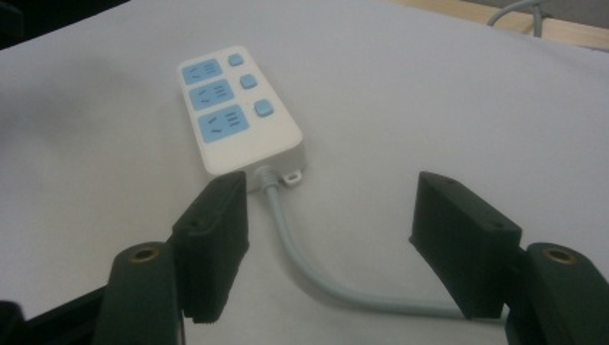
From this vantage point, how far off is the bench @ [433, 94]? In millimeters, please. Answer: 280 mm
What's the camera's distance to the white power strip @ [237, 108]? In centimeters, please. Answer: 24.5 cm
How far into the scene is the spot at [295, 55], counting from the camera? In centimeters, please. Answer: 34.5 cm
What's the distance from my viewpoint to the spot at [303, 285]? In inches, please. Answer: 7.2 in
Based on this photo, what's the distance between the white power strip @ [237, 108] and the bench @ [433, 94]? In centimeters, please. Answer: 17.3 cm
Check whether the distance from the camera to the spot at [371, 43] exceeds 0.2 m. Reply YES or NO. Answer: YES
